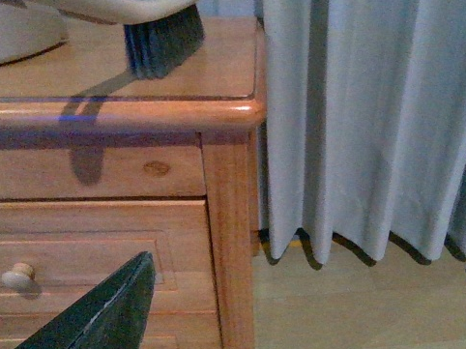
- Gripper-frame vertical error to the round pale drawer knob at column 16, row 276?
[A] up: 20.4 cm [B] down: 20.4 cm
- B
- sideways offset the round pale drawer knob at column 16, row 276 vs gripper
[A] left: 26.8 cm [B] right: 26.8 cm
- A
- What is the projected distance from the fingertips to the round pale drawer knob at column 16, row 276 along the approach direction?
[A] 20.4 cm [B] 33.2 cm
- A
